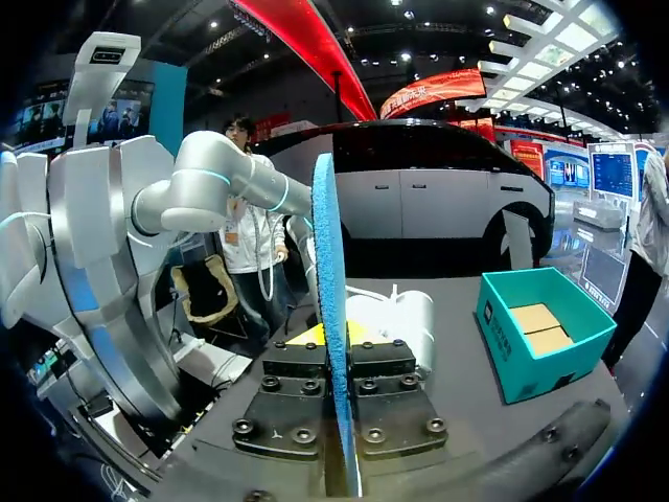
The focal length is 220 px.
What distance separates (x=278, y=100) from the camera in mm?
4998

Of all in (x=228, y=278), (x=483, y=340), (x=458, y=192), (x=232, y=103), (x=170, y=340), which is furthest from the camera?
(x=232, y=103)

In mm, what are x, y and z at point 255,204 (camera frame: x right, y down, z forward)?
(-197, -86, 491)

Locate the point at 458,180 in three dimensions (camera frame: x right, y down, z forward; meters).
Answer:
(1.339, -0.683, 2.178)

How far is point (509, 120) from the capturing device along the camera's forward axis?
13.593ft

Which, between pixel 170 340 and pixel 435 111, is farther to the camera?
pixel 435 111

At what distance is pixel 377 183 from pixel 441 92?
14.434ft

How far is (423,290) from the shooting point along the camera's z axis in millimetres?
807

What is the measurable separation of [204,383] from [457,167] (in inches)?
111.61

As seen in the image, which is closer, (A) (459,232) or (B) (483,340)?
(B) (483,340)

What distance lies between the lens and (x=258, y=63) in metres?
4.446

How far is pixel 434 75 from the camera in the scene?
169.72 inches

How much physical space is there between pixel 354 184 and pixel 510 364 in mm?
2449

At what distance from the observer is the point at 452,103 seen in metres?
4.558

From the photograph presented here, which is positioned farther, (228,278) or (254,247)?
(228,278)

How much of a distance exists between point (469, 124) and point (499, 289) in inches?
235.21

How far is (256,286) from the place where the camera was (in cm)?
134.4

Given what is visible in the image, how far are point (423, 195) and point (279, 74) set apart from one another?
5.320m

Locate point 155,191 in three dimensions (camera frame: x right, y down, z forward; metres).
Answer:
(-0.387, -0.103, 0.339)

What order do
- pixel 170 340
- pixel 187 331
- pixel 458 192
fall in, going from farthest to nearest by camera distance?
pixel 458 192, pixel 187 331, pixel 170 340

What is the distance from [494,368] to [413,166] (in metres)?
2.386

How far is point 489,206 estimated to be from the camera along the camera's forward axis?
6.980 feet

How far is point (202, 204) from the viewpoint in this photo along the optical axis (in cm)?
32.8
